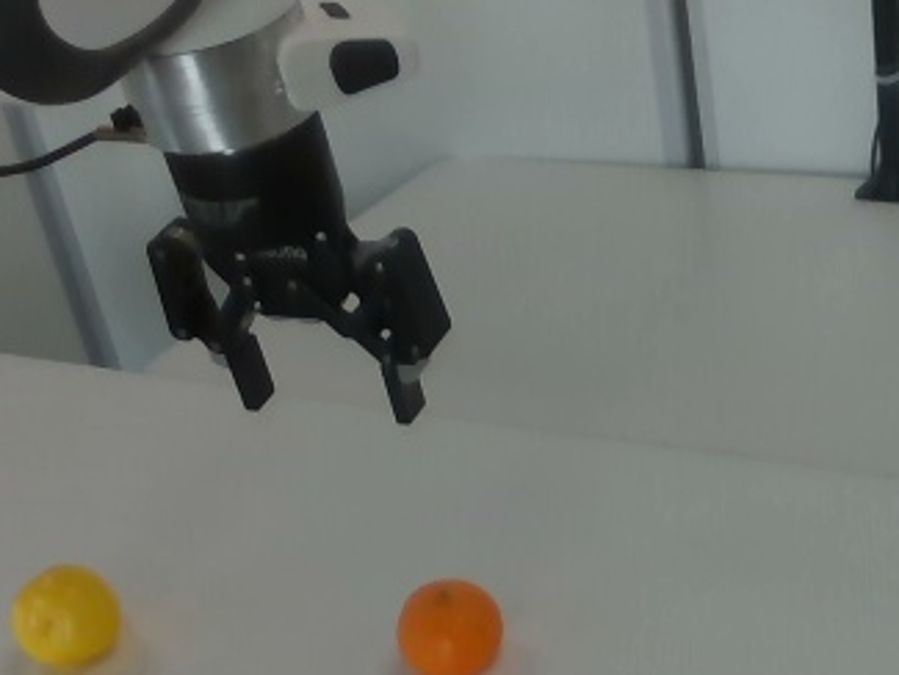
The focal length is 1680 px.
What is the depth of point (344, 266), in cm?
81.3
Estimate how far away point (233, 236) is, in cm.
78.6
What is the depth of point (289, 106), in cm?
75.5
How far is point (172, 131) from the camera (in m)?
0.75
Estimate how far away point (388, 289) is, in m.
0.81
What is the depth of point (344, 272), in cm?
81.4
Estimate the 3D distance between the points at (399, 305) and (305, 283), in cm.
4.8
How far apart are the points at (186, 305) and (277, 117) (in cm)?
14.8
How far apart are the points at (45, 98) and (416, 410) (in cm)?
25.9
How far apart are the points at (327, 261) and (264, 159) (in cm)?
6.3
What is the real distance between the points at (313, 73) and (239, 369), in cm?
18.7
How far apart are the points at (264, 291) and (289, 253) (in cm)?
3.2
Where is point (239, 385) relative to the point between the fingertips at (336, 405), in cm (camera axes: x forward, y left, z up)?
-0.2, 5.1, 1.0
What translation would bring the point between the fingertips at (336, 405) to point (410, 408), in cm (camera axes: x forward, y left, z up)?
-2.8, -4.4, -0.4
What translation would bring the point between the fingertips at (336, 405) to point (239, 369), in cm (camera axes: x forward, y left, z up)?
-1.0, 4.9, 1.8
